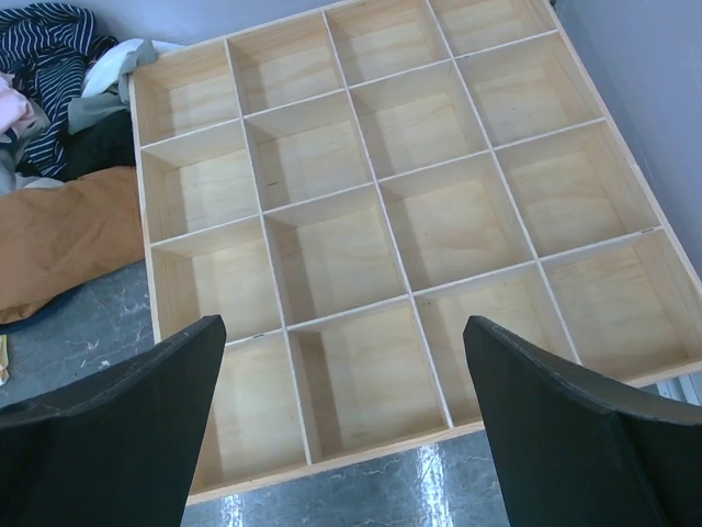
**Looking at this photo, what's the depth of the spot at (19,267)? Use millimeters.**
Its depth is about 400 millimeters.

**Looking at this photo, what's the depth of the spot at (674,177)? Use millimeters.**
Its depth is about 375 millimeters.

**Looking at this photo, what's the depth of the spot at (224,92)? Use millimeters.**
Its depth is about 494 millimeters.

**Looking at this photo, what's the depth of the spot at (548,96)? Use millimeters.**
Its depth is about 437 millimeters.

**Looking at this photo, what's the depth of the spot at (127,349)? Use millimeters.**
Its depth is about 421 millimeters.

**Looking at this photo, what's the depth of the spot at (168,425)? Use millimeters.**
Its depth is about 103 millimeters.

